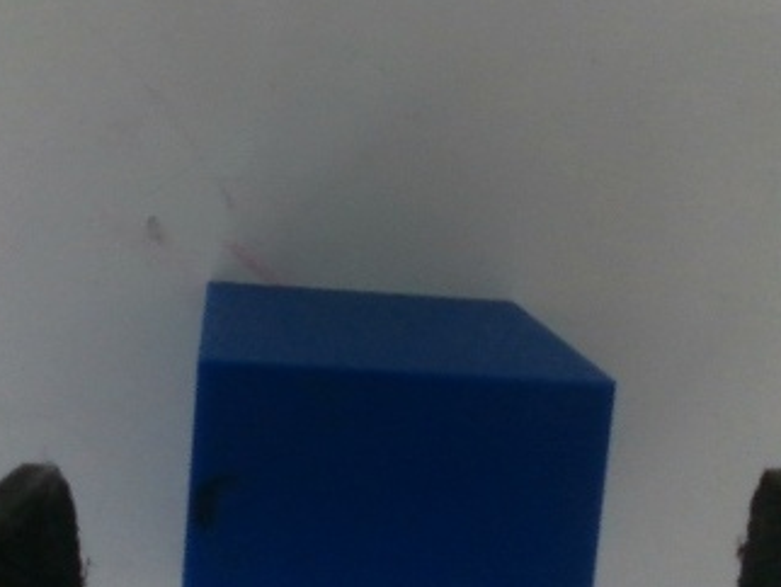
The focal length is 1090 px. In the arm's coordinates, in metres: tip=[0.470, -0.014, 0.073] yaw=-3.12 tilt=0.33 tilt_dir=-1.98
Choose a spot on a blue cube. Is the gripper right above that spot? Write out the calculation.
Blue cube: at (391, 483)
Spot straight below the gripper: (392, 531)
Error right in the picture ≈ 0.000 m
Error up in the picture ≈ 0.005 m
Picture right, in the arm's axes = (cos(yaw), sin(yaw)) = (cos(-3.12), sin(-3.12)) = (-1.000, -0.022)
Picture up, in the arm's axes = (-sin(yaw), cos(yaw)) = (0.022, -1.000)
Move = error right × picture right + error up × picture up = 0.000 × (-1.000, -0.022) + 0.005 × (0.022, -1.000) = (0.000, -0.005) m
Target = tip + move = (0.470, -0.014) + (0.000, -0.005) = (0.470, -0.019) m
Length of the move = √(0.000² + (-0.005)²) = 0.005 m
Lined up (within 0.02 m)? 0.005 < 0.02, so yes
